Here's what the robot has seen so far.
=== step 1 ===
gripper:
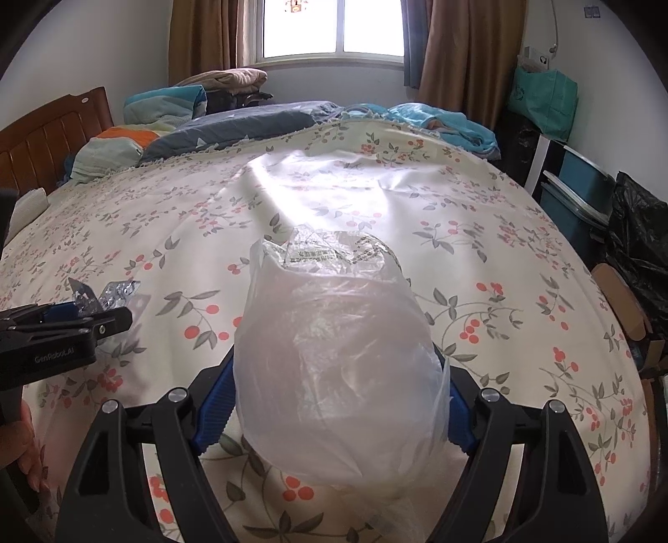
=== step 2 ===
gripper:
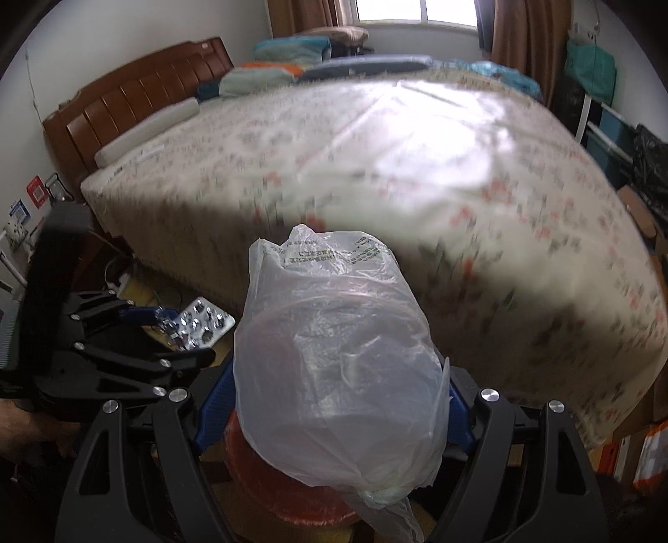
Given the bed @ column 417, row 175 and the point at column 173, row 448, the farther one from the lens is the bed @ column 417, row 175.
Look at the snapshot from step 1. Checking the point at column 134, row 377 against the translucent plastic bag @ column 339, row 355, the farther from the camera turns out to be the point at column 134, row 377.
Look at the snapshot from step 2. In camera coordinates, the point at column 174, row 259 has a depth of 0.525 m.
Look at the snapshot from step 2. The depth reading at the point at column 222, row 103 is 1.044 m.
